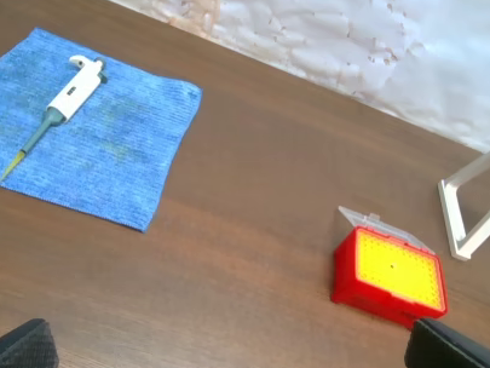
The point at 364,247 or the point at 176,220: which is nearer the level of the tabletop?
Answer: point at 176,220
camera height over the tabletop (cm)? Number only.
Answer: 40.2
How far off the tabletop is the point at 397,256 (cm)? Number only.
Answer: 5.6
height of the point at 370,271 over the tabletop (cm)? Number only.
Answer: 5.8
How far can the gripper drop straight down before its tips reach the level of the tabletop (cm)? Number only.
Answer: 30.8
